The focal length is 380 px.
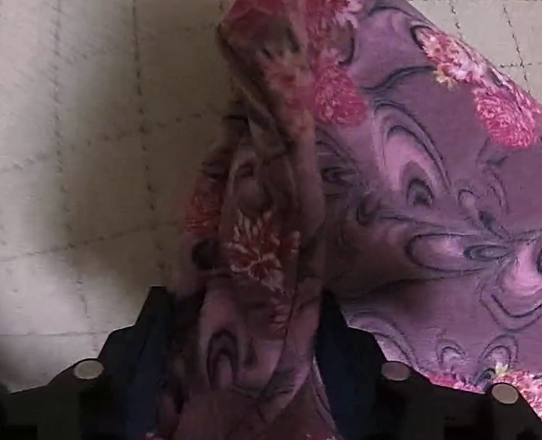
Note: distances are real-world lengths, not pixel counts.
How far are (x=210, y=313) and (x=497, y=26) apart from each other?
0.159 m

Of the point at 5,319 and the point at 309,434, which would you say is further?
the point at 5,319

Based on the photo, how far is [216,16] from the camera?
5.18 inches

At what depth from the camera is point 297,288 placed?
0.310ft

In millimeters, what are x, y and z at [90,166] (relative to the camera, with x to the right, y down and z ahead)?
(-69, -20, 133)

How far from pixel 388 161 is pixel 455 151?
0.080 ft

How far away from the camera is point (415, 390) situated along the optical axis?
69 mm

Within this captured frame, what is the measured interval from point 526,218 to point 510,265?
17 mm

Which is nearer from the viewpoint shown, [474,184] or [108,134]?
[474,184]

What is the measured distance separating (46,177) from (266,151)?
9.8 centimetres

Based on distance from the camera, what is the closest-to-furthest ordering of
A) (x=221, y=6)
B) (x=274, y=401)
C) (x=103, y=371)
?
(x=103, y=371)
(x=274, y=401)
(x=221, y=6)

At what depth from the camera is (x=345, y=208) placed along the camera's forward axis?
10.7 cm

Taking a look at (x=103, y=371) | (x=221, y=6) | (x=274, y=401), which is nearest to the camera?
(x=103, y=371)

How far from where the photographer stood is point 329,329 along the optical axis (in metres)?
0.093

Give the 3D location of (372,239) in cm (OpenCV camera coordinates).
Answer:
(2.9, 0.6, 10.7)

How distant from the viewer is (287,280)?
9.5 centimetres

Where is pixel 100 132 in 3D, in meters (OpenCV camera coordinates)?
(-0.065, -0.033, 0.133)

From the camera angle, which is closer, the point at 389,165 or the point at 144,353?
the point at 144,353

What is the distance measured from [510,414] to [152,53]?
0.158 meters

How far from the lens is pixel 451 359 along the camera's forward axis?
0.374 ft

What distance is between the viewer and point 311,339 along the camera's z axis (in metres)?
0.097

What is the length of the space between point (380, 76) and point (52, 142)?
0.410ft

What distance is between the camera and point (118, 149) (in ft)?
0.437
